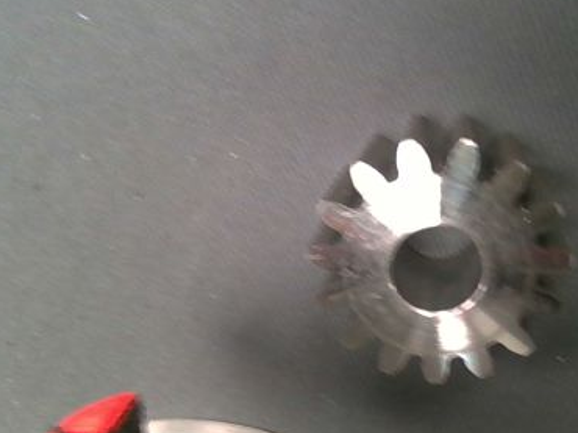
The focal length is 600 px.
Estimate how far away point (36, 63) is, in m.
0.113
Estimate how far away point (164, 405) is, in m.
0.138
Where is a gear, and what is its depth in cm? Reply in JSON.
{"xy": [438, 257], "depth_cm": 10.9}
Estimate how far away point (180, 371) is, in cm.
13.5
